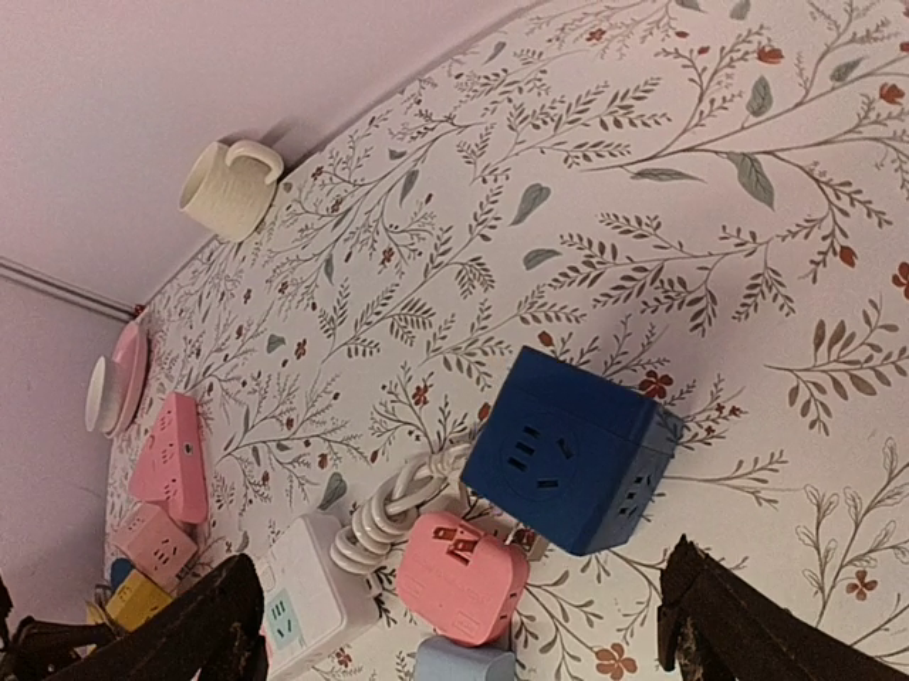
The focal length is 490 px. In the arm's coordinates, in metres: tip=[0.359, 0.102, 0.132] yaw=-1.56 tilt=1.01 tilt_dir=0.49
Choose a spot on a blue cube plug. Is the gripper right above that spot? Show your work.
Blue cube plug: at (573, 453)
Going straight down, the gripper lands at: (604, 556)
Error right in the picture ≈ -0.001 m
Error up in the picture ≈ 0.036 m
Picture right, in the arm's axes = (cos(yaw), sin(yaw)) = (cos(-1.56), sin(-1.56)) = (0.011, -1.000)
Picture up, in the arm's axes = (-sin(yaw), cos(yaw)) = (1.000, 0.011)
Move = error right × picture right + error up × picture up = -0.001 × (0.011, -1.000) + 0.036 × (1.000, 0.011) = (0.036, 0.001) m
Goal = tip + move = (0.359, 0.102) + (0.036, 0.001) = (0.395, 0.103) m
Distance to move = √(0.036² + 0.001²) = 0.036 m
Lined up (within 0.02 m)? 0.036 ≥ 0.02, so no
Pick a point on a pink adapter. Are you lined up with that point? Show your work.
Pink adapter: at (462, 580)
Going straight down, the gripper lands at: (604, 556)
Error right in the picture ≈ -0.080 m
Error up in the picture ≈ -0.012 m
Picture right, in the arm's axes = (cos(yaw), sin(yaw)) = (cos(-1.56), sin(-1.56)) = (0.011, -1.000)
Picture up, in the arm's axes = (-sin(yaw), cos(yaw)) = (1.000, 0.011)
Move = error right × picture right + error up × picture up = -0.080 × (0.011, -1.000) + (-0.012) × (1.000, 0.011) = (-0.013, 0.080) m
Goal = tip + move = (0.359, 0.102) + (-0.013, 0.080) = (0.346, 0.182) m
Distance to move = √((-0.013)² + 0.080²) = 0.081 m
Lined up (within 0.02 m)? 0.081 ≥ 0.02, so no
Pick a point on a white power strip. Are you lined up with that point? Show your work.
White power strip: at (320, 606)
Going straight down, the gripper lands at: (604, 556)
Error right in the picture ≈ -0.171 m
Error up in the picture ≈ -0.033 m
Picture right, in the arm's axes = (cos(yaw), sin(yaw)) = (cos(-1.56), sin(-1.56)) = (0.011, -1.000)
Picture up, in the arm's axes = (-sin(yaw), cos(yaw)) = (1.000, 0.011)
Move = error right × picture right + error up × picture up = -0.171 × (0.011, -1.000) + (-0.033) × (1.000, 0.011) = (-0.035, 0.171) m
Goal = tip + move = (0.359, 0.102) + (-0.035, 0.171) = (0.324, 0.273) m
Distance to move = √((-0.035)² + 0.171²) = 0.175 m
Lined up (within 0.02 m)? 0.175 ≥ 0.02, so no
